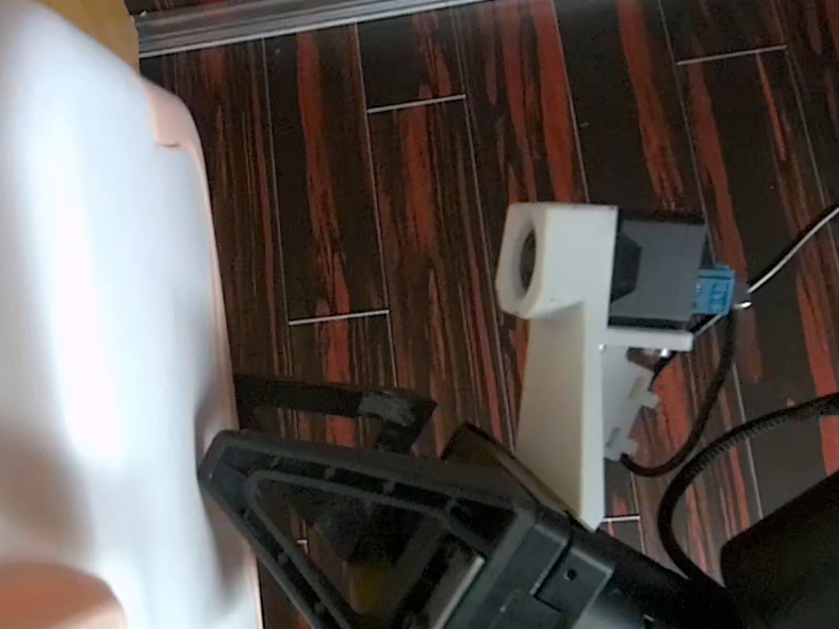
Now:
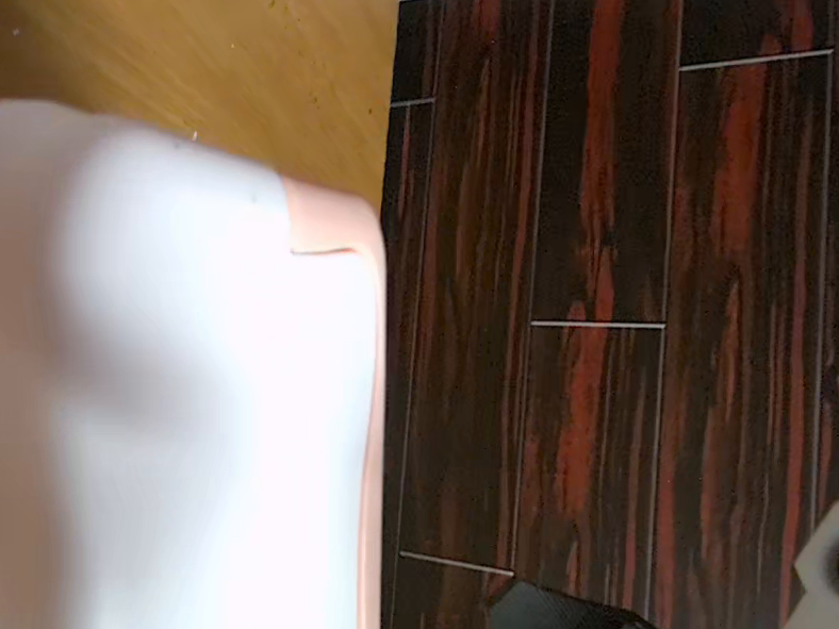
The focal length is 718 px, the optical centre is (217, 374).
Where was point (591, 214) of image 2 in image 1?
[320, 228]
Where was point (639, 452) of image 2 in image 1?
hidden
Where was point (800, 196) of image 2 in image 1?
[461, 201]
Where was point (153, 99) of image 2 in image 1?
out of view
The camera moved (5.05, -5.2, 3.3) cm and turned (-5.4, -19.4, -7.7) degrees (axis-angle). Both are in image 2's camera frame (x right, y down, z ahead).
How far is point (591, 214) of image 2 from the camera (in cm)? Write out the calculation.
In image 1: (320, 228)
Lens distortion: small, but non-square pixels can throw off triangulation
Depth ≈ 68.0 cm
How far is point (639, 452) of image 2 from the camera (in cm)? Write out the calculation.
In image 1: hidden, so can't triangulate
Depth ≈ 64.1 cm
